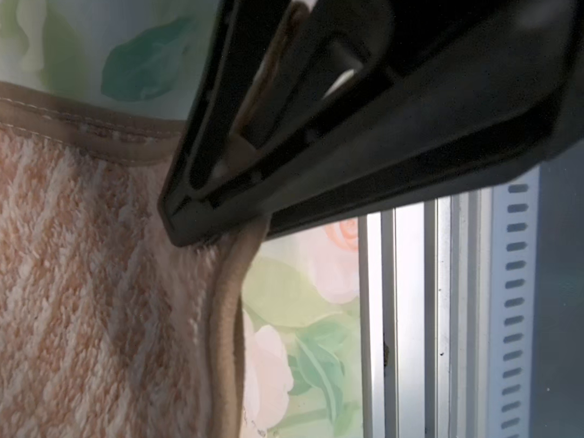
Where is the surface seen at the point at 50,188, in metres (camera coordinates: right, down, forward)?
(-0.088, -0.011, 0.119)

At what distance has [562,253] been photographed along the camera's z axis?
278mm

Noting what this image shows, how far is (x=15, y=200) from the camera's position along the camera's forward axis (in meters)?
0.113

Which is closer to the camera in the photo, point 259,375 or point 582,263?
point 259,375

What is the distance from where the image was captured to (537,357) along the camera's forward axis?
0.274 metres

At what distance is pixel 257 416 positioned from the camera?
0.172 metres

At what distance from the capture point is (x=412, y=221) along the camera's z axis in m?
0.216

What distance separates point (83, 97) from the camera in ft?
0.426

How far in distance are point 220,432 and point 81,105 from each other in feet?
0.390

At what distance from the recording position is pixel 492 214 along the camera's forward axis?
24.5cm

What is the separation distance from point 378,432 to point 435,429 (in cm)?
4.4

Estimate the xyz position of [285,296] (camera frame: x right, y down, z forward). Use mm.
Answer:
(-4, 36, 178)

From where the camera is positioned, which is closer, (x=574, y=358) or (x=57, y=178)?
(x=57, y=178)

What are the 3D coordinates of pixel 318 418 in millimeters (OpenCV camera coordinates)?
(13, 99, 191)

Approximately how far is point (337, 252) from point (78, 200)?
12.4cm

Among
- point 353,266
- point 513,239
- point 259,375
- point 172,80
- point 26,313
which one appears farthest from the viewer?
point 513,239

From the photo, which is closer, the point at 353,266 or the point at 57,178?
the point at 57,178

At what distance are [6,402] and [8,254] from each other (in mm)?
51

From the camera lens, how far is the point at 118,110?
136 mm

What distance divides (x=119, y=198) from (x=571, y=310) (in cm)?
30.6

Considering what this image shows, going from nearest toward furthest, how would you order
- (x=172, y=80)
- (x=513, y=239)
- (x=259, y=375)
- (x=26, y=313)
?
(x=26, y=313)
(x=172, y=80)
(x=259, y=375)
(x=513, y=239)

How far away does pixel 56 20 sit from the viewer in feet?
0.411

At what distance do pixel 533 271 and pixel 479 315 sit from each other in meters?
0.050
